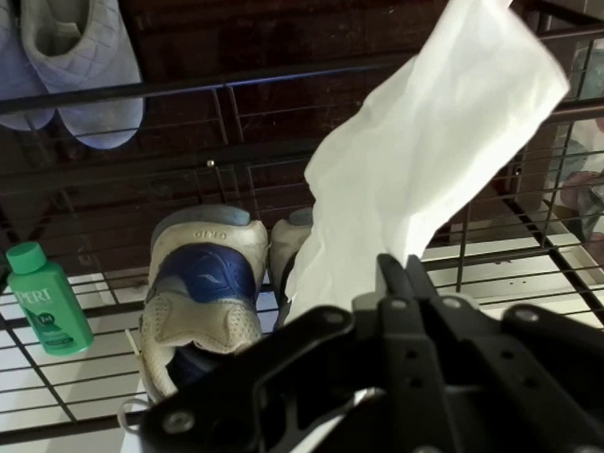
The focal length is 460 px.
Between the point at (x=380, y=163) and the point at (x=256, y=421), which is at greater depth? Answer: the point at (x=380, y=163)
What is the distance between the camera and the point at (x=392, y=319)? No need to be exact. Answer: 5 inches
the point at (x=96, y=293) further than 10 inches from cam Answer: yes
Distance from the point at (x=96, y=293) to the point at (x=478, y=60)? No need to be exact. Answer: 25 inches
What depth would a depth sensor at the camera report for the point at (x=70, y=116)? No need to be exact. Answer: 21 inches
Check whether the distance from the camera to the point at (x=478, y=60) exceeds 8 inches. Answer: no
